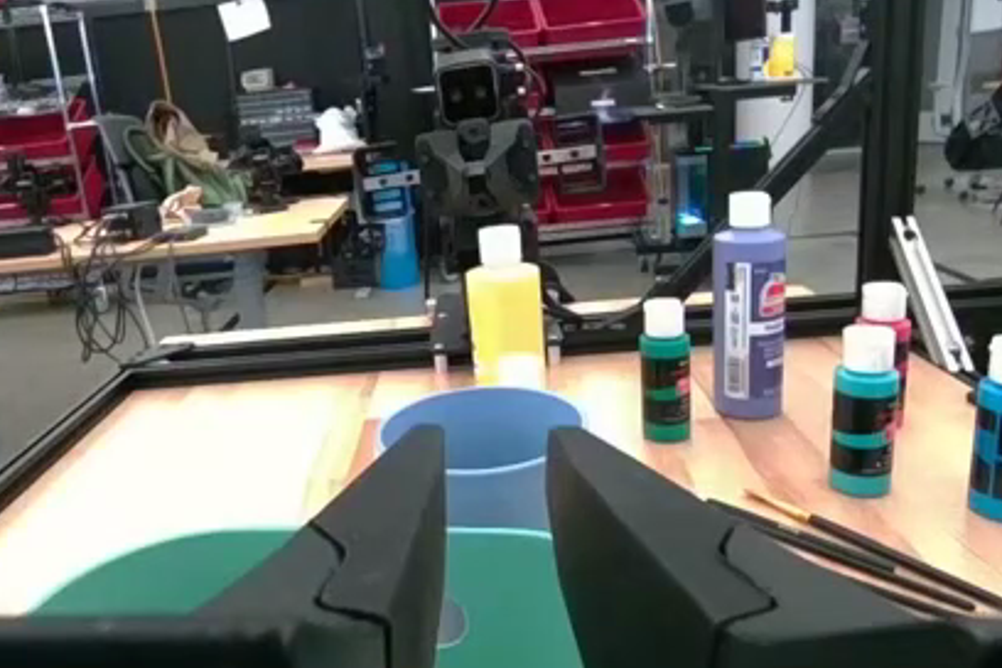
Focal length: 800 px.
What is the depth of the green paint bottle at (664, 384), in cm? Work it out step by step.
Real size ≈ 10.4 cm
Opposite edges: (664, 298), (664, 440)
Apparent size = 440 - 298 = 142 px
Distance = focal length × real size / apparent size = 800 × 10.4 / 142 = 58.6 cm
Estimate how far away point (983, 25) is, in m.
3.657
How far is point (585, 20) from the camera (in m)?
3.839
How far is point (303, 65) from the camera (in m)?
3.757
